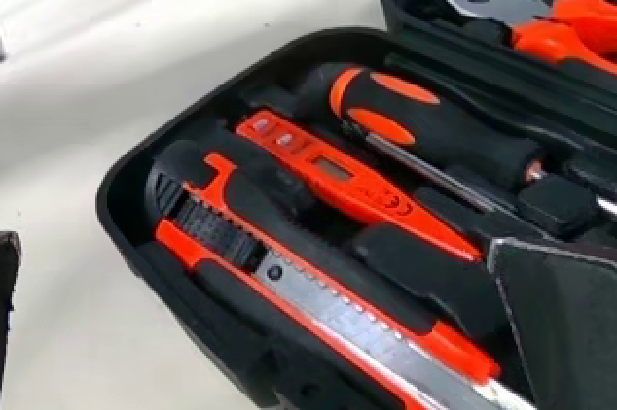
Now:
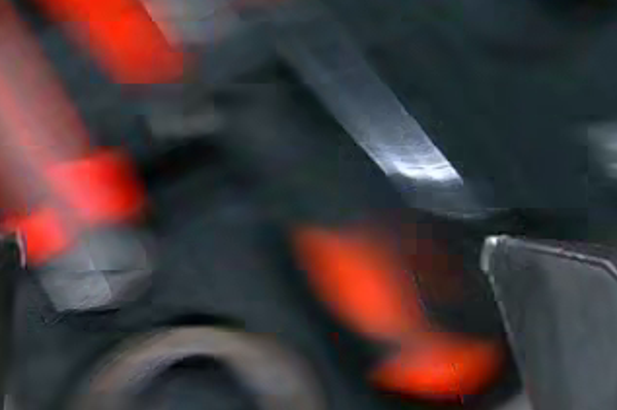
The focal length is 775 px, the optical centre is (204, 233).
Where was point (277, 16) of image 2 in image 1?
[577, 180]
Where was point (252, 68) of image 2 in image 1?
[578, 226]
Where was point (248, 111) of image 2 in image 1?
hidden
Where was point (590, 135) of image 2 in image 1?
out of view
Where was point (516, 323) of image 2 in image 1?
on the gripper
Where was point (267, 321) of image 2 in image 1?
out of view
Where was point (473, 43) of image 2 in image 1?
out of view
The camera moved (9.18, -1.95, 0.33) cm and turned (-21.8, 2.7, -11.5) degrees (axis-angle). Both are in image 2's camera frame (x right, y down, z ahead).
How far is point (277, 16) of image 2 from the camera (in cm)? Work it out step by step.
In image 1: (577, 180)
Lens distortion: small
Corrected for the turn = (577, 180) rotated by (21.8, -2.7, 11.5) degrees = (596, -52)
Shift in x = 596 - 277 = 319 px
Pixels from centre = 596 - 204 = 392 px
Depth = (focal length * move right - pixels from centre * move ahead) / shift = (775 * 9.18 - 392 * 0.33) / 319 = (7114.5 - 129.36) / 319 = 6985.14 / 319 = 21.9 cm
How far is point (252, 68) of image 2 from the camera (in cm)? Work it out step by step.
In image 1: (578, 226)
Lens distortion: small
Corrected for the turn = (578, 226) rotated by (21.8, -2.7, 11.5) degrees = (579, -2)
Shift in x = 579 - 252 = 327 px
Pixels from centre = 579 - 204 = 375 px
Depth = (focal length * move right - pixels from centre * move ahead) / shift = (775 * 9.18 - 375 * 0.33) / 327 = (7114.5 - 123.75) / 327 = 6990.75 / 327 = 21.4 cm
